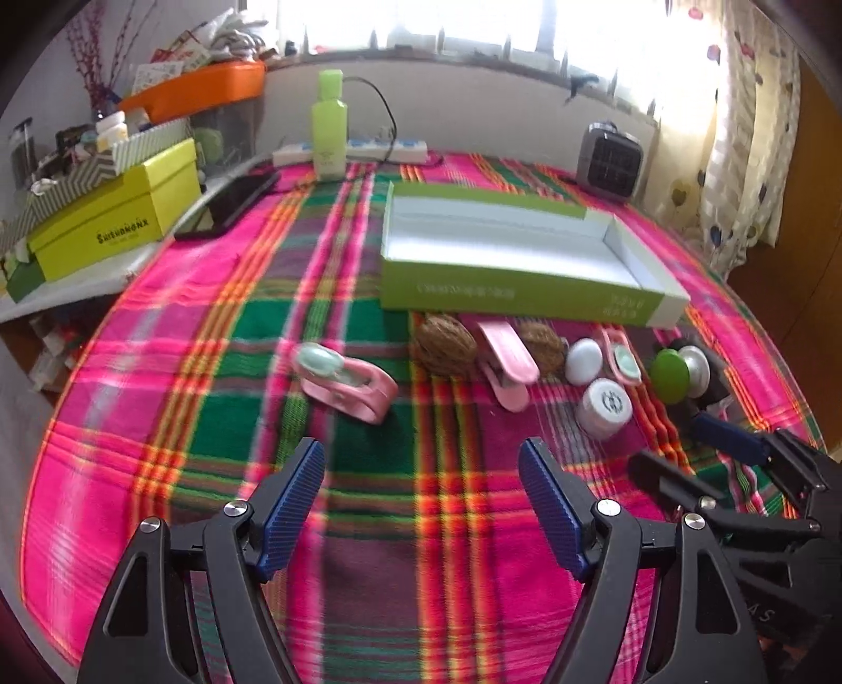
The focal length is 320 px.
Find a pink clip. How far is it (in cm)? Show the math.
Location: (358, 388)
Edge pixels: (292, 359), (391, 403)
Apparent size = sqrt((391 - 292)^2 + (403 - 359)^2) = 108 px
Physical size ≈ 4.9 cm
Depth = focal length * physical size / apparent size = 320 * 4.9 / 108 = 14.5 cm
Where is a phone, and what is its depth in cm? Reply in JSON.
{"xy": [209, 219], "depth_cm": 26.9}
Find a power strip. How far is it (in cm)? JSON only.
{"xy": [369, 150], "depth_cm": 42.5}
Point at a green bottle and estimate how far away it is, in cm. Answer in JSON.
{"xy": [329, 112], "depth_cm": 30.6}
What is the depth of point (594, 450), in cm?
14.2
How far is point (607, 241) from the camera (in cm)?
30.0
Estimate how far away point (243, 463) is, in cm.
12.6
